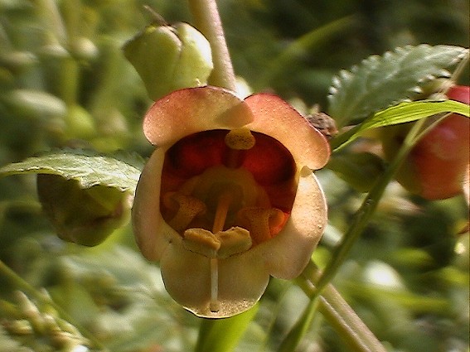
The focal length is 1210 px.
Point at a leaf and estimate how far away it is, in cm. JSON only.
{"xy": [388, 79], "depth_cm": 8.4}
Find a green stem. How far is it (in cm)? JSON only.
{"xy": [341, 254], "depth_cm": 8.0}
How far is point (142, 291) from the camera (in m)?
0.115
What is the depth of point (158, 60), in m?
0.079
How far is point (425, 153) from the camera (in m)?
0.088
